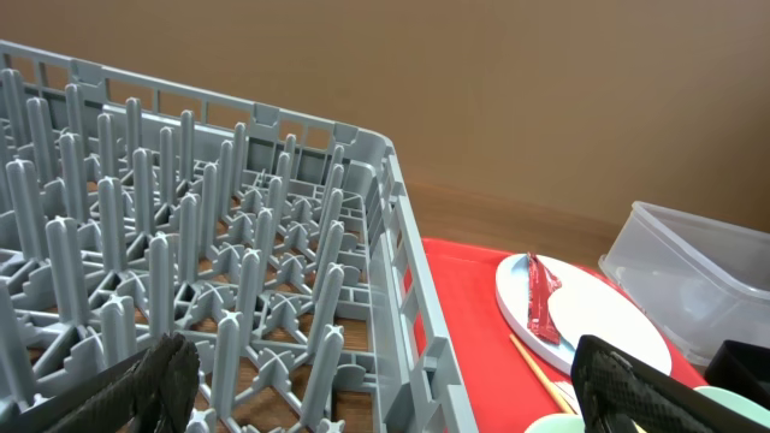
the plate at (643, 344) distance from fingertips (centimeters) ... 42.1
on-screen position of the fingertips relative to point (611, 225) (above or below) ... below
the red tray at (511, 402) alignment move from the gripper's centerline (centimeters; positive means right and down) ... (10.2, 19.7)
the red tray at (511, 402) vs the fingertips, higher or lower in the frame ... lower
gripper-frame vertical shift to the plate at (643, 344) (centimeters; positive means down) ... 22.4
